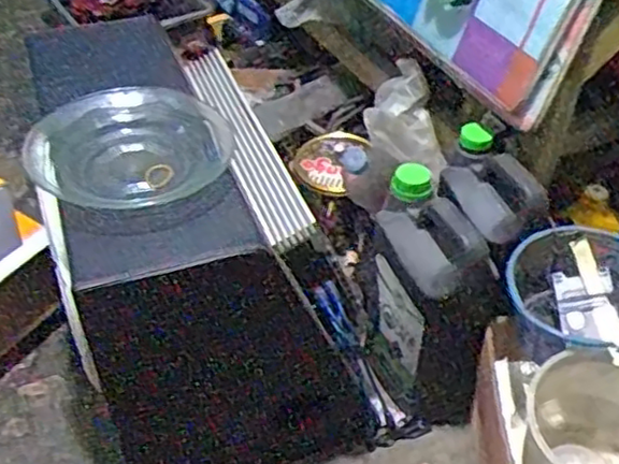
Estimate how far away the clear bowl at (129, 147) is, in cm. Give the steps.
Edges: (22, 155), (235, 141)
Physical size ≈ 24.3 cm
Size in the image = √((235 - 22)² + (155 - 141)²) = 213 px
Focal length ≈ 720 px
Depth = focal length · physical size / size in the image = 720 · 24.3 / 213 = 82.1 cm
